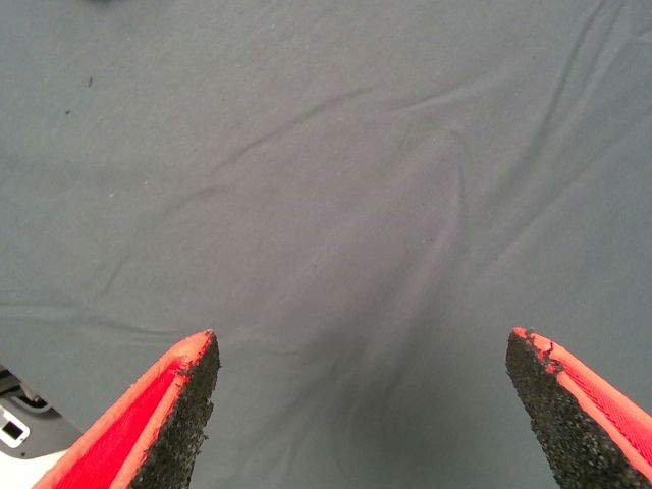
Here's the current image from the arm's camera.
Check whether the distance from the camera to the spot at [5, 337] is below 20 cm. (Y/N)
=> N
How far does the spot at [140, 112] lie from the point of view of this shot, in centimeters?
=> 23.5 cm
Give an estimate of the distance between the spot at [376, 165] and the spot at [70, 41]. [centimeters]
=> 19.6 cm
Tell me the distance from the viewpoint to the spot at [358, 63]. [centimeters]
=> 23.7 cm
